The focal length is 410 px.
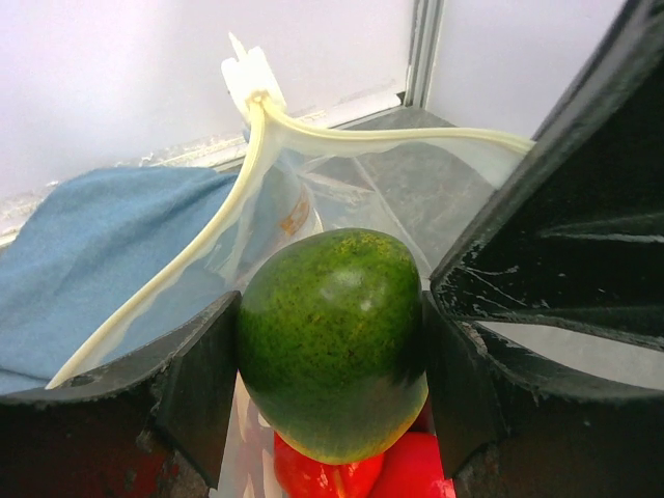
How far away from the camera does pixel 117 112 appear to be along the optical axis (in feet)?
1.653

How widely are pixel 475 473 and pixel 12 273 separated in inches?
17.76

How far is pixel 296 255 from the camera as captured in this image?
0.383ft

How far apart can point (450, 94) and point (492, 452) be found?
743 mm

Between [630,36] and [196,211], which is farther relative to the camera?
[196,211]

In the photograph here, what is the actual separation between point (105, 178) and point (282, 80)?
0.995ft

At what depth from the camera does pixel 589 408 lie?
0.050m

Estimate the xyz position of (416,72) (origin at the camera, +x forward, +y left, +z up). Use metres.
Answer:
(0.752, -0.146, 0.329)

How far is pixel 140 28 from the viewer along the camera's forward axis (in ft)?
1.535

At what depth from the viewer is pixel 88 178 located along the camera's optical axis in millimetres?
456

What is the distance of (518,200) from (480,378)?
0.125ft

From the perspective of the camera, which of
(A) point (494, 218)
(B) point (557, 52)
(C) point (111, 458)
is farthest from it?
(B) point (557, 52)

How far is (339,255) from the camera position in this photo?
11.2cm

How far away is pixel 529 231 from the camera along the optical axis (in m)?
0.082

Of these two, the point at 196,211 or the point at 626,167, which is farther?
the point at 196,211

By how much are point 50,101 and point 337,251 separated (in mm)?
501

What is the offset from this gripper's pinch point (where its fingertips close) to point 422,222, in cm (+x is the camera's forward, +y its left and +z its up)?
(36.0, -10.8, 5.2)

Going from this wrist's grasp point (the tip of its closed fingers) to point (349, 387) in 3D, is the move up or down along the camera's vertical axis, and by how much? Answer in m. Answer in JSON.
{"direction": "down", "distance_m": 0.018}

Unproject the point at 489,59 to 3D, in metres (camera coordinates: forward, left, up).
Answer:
(0.644, -0.242, 0.302)

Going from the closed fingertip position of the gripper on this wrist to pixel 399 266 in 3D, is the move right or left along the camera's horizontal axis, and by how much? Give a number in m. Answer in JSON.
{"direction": "right", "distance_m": 0.020}

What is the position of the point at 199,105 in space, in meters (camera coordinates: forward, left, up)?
(0.564, 0.194, 0.200)

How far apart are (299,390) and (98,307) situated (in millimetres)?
349

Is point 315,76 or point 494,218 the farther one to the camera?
point 315,76

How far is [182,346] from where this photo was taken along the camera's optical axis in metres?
0.093

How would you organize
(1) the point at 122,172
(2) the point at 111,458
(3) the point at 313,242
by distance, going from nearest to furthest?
1. (2) the point at 111,458
2. (3) the point at 313,242
3. (1) the point at 122,172

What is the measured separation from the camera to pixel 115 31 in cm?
45.5

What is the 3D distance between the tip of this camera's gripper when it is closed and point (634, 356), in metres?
0.367
